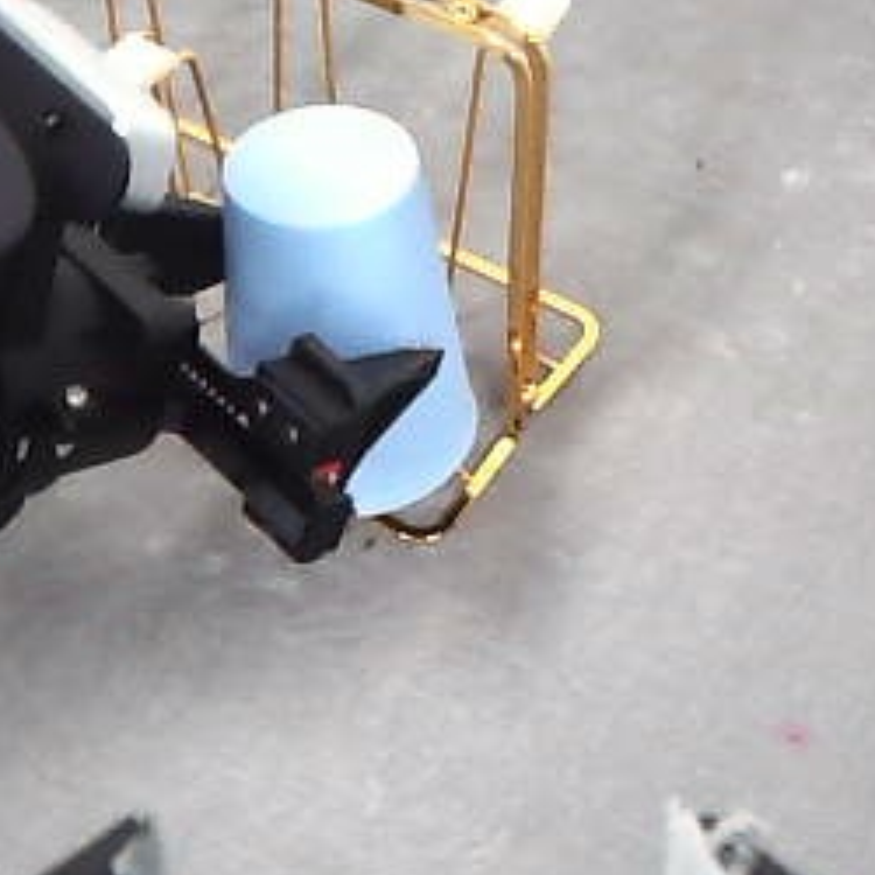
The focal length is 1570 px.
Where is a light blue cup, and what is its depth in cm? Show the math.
Position in the image: (327, 204)
Edges: (228, 335), (447, 287)
Size in pixels = √((447 - 228)² + (335 - 287)²) = 224 px
Actual size ≈ 6.6 cm
Distance = focal length × actual size / size in pixels = 1570 × 6.6 / 224 = 46.3 cm
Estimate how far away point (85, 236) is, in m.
0.393
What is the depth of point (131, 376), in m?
0.394
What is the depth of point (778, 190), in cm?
64.9
